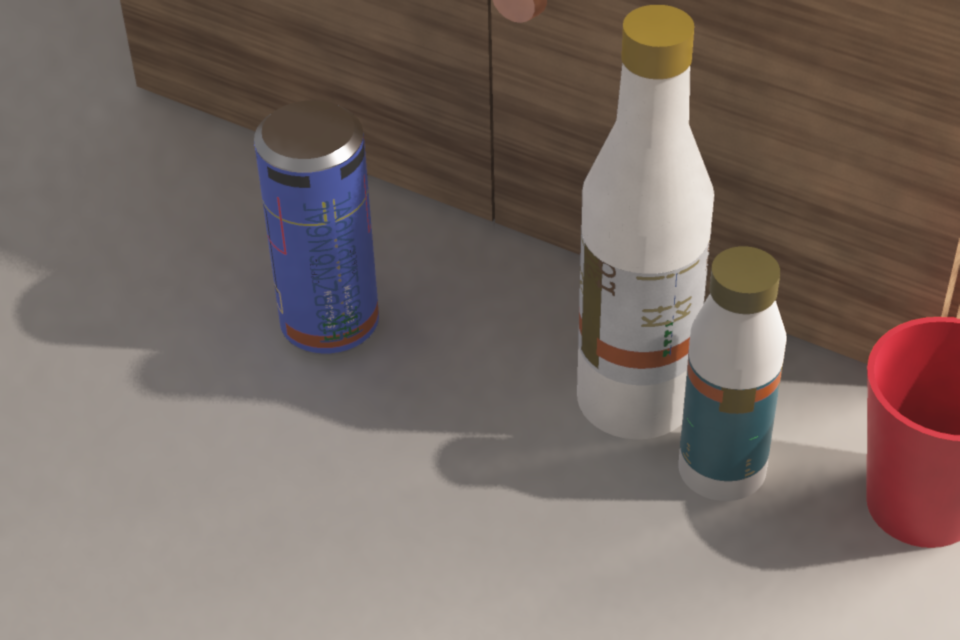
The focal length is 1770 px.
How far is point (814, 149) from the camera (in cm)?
84.7
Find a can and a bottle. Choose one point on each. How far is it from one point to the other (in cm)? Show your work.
Can: pixel (318, 225), depth ~ 86.6 cm
Bottle: pixel (644, 238), depth ~ 79.4 cm
Difference across the image ~ 15.3 cm
Depth difference = 86.6 - 79.4 = 7.2 cm
Straight-line distance = sqrt(difference across the image**2 + depth difference**2) = sqrt(15.3**2 + 7.2**2) = 16.9 cm
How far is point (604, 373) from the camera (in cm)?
86.5
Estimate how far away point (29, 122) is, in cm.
108.0
